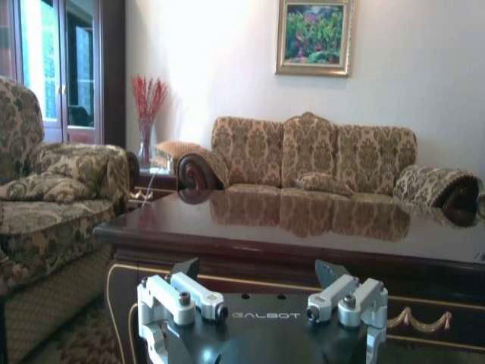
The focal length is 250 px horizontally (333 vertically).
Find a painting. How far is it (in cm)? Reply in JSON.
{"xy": [314, 28], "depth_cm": 268.4}
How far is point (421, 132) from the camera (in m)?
2.652
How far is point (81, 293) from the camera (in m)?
1.256
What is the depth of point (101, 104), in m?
2.572
